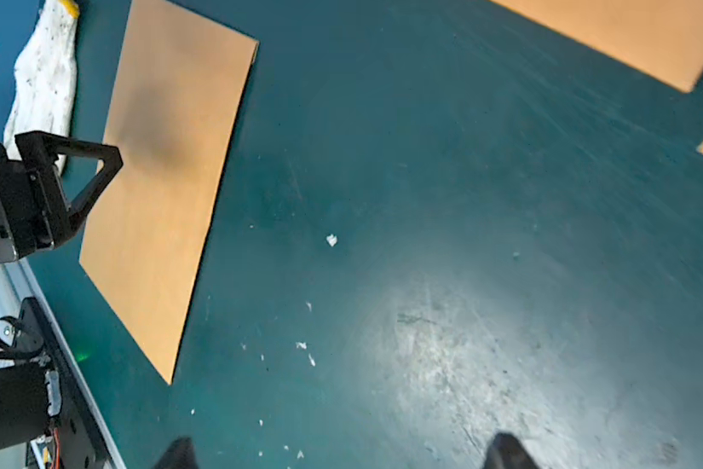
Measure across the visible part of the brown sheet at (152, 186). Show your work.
Physical size: about 23.5 cm
Endpoints: (119, 318), (197, 15)
Size in the image = sqrt((197 - 119)^2 + (318 - 15)^2) = 313 px
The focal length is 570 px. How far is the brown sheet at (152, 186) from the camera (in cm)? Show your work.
Distance from the camera = focal length * physical size / size in the image = 570 * 23.5 / 313 = 42.8 cm
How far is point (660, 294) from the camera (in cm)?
20.1
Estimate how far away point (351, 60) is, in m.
0.310
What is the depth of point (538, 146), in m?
0.235
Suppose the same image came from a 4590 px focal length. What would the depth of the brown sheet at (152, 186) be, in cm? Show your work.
Distance from the camera = focal length * physical size / size in the image = 4590 * 23.5 / 313 = 344.6 cm
